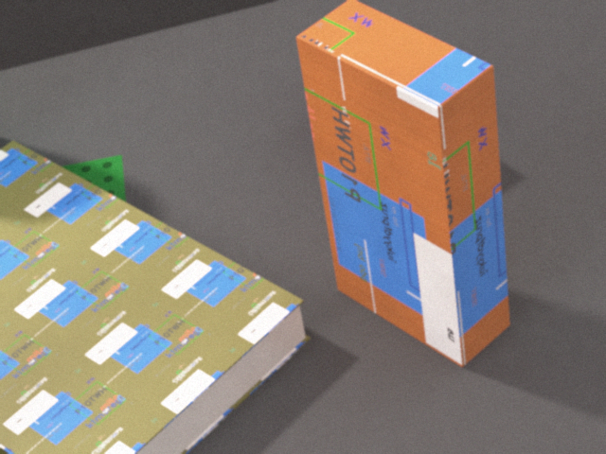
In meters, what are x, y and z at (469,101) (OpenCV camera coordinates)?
(0.073, -0.055, 0.717)

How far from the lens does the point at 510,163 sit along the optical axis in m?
0.92

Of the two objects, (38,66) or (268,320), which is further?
(38,66)

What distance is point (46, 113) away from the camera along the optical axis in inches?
39.82

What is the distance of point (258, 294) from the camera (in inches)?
32.75

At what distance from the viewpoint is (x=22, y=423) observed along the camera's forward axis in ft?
2.59

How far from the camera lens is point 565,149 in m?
0.93

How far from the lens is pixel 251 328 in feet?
2.67

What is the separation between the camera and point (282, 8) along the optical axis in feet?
3.48

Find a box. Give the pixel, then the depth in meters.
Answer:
[409,176], 0.750 meters

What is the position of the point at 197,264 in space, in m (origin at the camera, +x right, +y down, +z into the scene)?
(-0.055, 0.020, 0.854)

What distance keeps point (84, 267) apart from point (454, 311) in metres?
0.20

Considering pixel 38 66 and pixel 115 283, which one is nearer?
pixel 115 283

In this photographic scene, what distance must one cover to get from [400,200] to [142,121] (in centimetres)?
27.2

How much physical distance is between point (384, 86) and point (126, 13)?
0.72 meters

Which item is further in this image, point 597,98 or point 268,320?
point 597,98

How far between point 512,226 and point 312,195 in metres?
0.12

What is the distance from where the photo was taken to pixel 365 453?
2.578 feet
